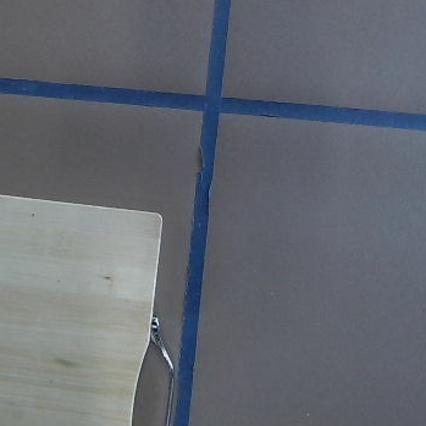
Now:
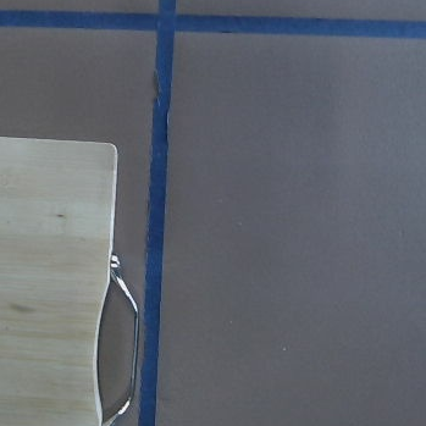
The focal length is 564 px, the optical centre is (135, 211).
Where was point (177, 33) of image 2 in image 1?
[221, 114]
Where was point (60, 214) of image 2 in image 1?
[107, 276]
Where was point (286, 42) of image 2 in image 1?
[321, 128]
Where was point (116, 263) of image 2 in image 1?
[156, 324]
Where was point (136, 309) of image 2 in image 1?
[172, 369]
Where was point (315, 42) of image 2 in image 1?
[348, 130]
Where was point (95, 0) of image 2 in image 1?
[149, 81]
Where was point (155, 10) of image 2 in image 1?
[202, 92]
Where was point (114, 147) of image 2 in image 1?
[160, 216]
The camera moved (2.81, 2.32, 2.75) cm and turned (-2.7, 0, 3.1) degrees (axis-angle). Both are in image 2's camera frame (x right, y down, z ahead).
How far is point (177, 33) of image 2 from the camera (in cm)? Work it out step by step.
Same point in image 1: (221, 114)
Lens distortion: small
With the camera's turn undone = (221, 114) rotated by (2.7, 0, -3.1) degrees = (216, 82)
Parallax in y = 82 - 33 = 49 px
Pixels from centre = 82 - 211 = -129 px
Depth = (focal length * move down - pixels from centre * move ahead) / parallax = (564 * 2.32 - (-129) * 2.75) / 49 = (1308.48 - (-354.75)) / 49 = 1663.23 / 49 = 33.9 cm
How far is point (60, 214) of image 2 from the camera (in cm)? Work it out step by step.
Same point in image 1: (107, 276)
Lens distortion: small
With the camera's turn undone = (107, 276) rotated by (2.7, 0, -3.1) degrees = (110, 251)
Parallax in x = 110 - 60 = 50 px
Pixels from centre = 110 - 135 = -25 px
Depth = (focal length * move right - pixels from centre * move ahead) / parallax = (564 * 2.81 - (-25) * 2.75) / 50 = (1584.84 - (-68.75)) / 50 = 1653.59 / 50 = 33.1 cm
